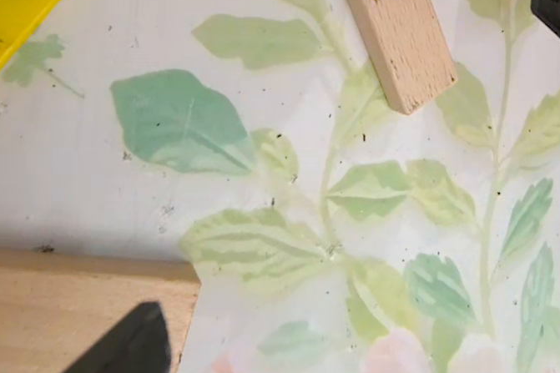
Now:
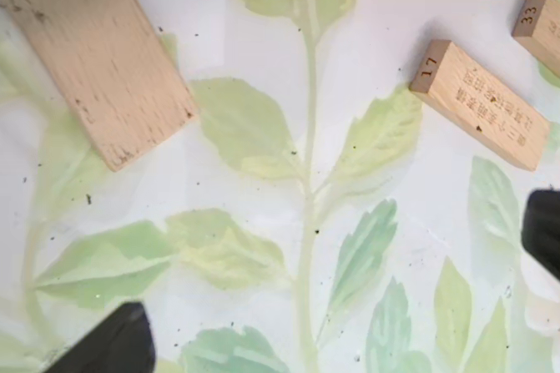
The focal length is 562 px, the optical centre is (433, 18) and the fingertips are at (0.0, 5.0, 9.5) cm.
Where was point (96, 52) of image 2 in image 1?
[404, 27]
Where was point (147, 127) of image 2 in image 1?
[428, 85]
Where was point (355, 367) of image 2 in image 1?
[513, 309]
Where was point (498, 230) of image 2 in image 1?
out of view
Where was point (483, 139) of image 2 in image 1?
out of view
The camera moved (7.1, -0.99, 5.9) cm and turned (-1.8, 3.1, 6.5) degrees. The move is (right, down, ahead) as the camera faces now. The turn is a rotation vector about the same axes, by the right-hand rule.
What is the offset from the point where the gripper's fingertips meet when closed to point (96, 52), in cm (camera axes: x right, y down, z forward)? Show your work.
Same point in image 1: (404, 27)
Lens distortion: small
With the camera's turn undone = (404, 27) rotated by (1.8, -3.1, -6.5) degrees = (374, 14)
Disparity in x = 374 − 96 = 278 px
Pixels from centre = 374 − 433 = -59 px
Depth = (focal length × move right − pixels from centre × move ahead) / disparity = (562 × 7.1 − (-59) × 5.9) / 278 = (3990.2 − (-348.1)) / 278 = 4338.3 / 278 = 15.6 cm
Right of the camera = (x − centre x) × depth / focal length = (96 − 433) × 15.6 / 562 = -9.4 cm
Down from the camera = (y − centre y) × depth / focal length = (52 − 18) × 15.6 / 562 = 0.9 cm
From the fingertips = (right, down, depth) − fingertips = (-9.4, 0.9, 15.6) − (0.0, 5.0, 9.5) = (-9.4, -4.1, 6.1) cm
Between the fingers? no
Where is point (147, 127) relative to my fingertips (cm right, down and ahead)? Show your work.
Same point in image 1: (428, 85)
Lens distortion: small
With the camera's turn undone = (428, 85) rotated by (1.8, -3.1, -6.5) degrees = (404, 69)
Disparity in x = 404 − 147 = 257 px
Pixels from centre = 404 − 433 = -29 px
Depth = (focal length × move right − pixels from centre × move ahead) / disparity = (562 × 7.1 − (-29) × 5.9) / 257 = (3990.2 − (-171.1)) / 257 = 4161.3 / 257 = 16.2 cm
Right of the camera ≈ -8.2 cm
Down from the camera ≈ 2.9 cm
From the fingertips = (right, down, depth) − fingertips = (-8.2, 2.9, 16.2) − (0.0, 5.0, 9.5) = (-8.2, -2.1, 6.7) cm
Between the fingers? no
